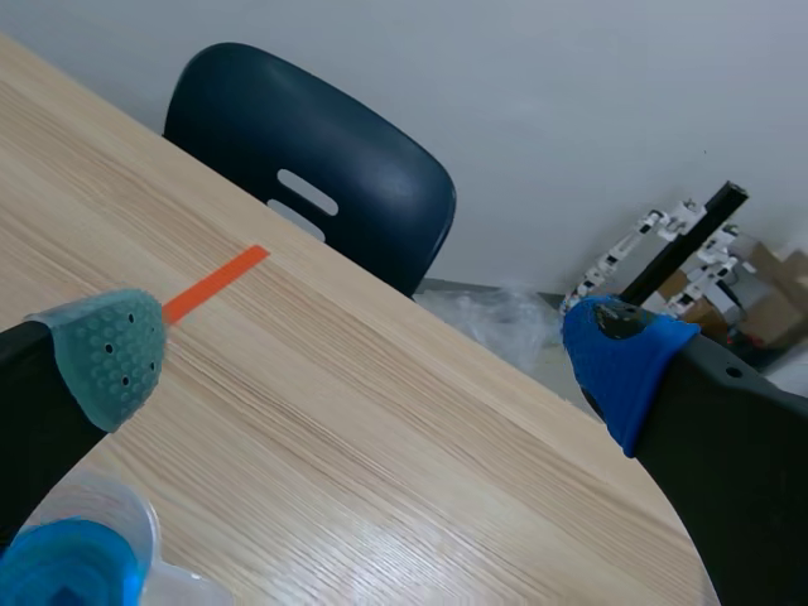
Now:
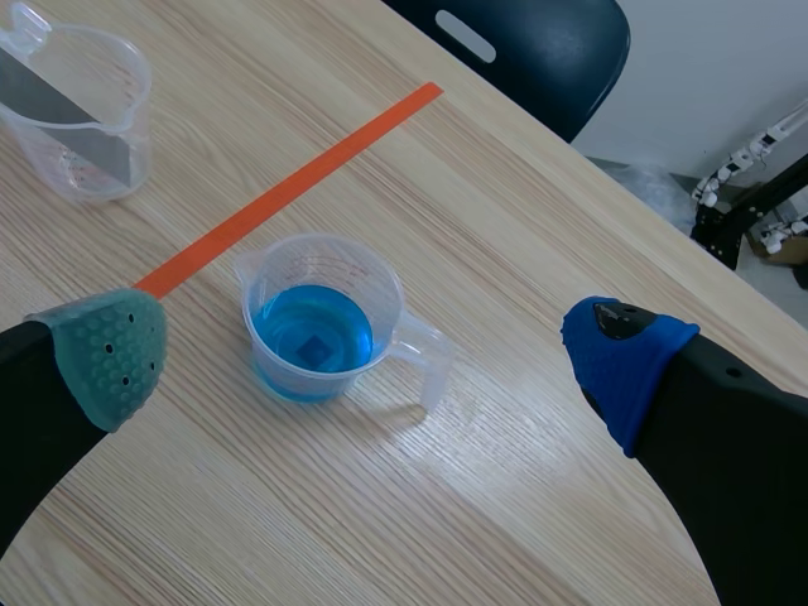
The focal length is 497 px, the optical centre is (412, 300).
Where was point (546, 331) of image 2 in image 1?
[382, 516]
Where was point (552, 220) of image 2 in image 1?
[388, 381]
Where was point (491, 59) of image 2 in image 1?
[335, 213]
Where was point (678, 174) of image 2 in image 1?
[544, 293]
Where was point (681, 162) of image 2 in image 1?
[544, 282]
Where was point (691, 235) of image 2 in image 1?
[565, 347]
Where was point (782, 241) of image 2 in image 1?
hidden
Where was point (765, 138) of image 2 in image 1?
[609, 258]
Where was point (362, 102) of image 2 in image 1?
[174, 273]
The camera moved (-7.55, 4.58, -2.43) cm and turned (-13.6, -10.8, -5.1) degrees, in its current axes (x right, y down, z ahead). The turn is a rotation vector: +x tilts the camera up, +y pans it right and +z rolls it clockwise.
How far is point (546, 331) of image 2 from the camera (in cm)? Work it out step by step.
In image 1: (382, 516)
Lens distortion: small
Corrected for the turn = (382, 516) rotated by (13.6, 10.8, 5.1) degrees = (462, 388)
Shift in x = 462 − 546 = -84 px
Pixels from centre = 462 − 412 = 50 px
Depth = (focal length × move right − pixels from centre × move ahead) ÷ shift = (497 × (-7.55) − 50 × (-2.43)) ÷ (-84) = (-3752.35 − (-121.5)) ÷ (-84) = -3630.85 ÷ (-84) = 43.2 cm
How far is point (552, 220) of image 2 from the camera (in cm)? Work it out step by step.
In image 1: (388, 381)
Lens distortion: small
Corrected for the turn = (388, 381) rotated by (13.6, 10.8, 5.1) degrees = (480, 264)
Shift in x = 480 − 552 = -72 px
Pixels from centre = 480 − 412 = 68 px
Depth = (focal length × move right − pixels from centre × move ahead) ÷ shift = (497 × (-7.55) − 68 × (-2.43)) ÷ (-72) = (-3752.35 − (-165.24)) ÷ (-72) = -3587.11 ÷ (-72) = 49.8 cm
